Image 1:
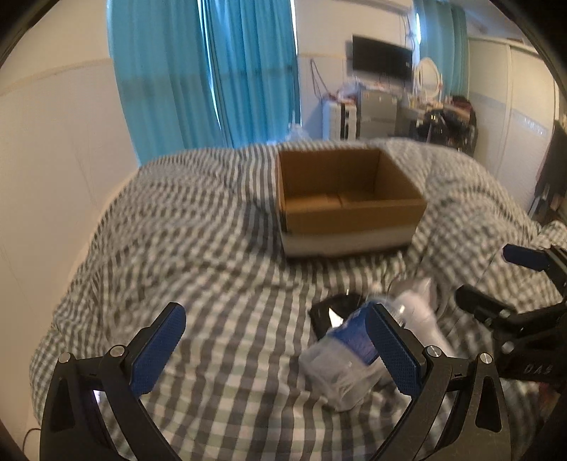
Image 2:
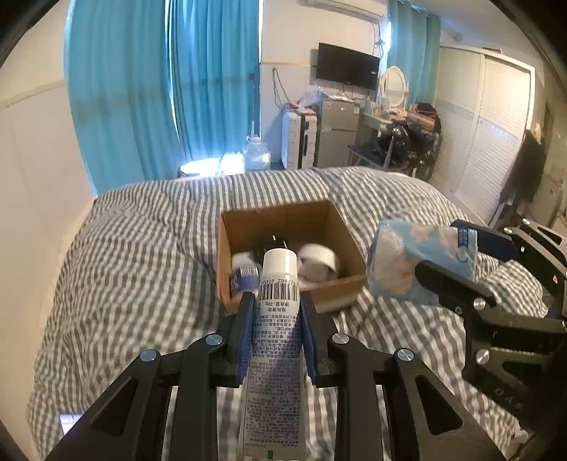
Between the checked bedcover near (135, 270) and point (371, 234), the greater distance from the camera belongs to point (371, 234).
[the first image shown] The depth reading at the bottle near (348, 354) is 5 inches.
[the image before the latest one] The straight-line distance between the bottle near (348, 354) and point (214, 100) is 99 inches.
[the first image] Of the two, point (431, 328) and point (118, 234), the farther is point (118, 234).
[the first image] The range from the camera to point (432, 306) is 8 inches.
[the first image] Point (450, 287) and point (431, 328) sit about 4 inches from each other.
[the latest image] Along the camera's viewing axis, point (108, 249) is 14 inches out.
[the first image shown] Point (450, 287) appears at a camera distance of 8 inches.
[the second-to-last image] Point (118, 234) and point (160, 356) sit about 14 inches from each other.
